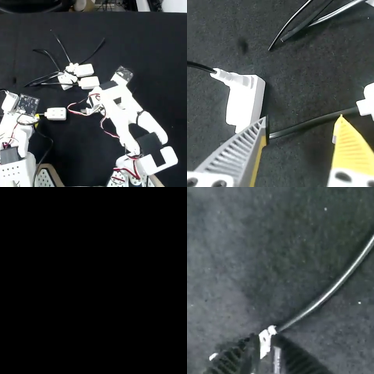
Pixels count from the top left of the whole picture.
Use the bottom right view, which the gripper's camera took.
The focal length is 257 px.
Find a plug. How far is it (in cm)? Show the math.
Position in the image: (267, 338)
Edge pixels: (260, 354), (270, 326)
Size in pixels = √((270 - 260)² + (354 - 326)²) = 30 px
Actual size ≈ 1.5 cm
Distance = focal length · actual size / size in pixels = 257 · 1.5 / 30 = 12.8 cm
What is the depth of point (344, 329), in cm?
12.4
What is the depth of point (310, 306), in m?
0.121
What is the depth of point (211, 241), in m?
0.114
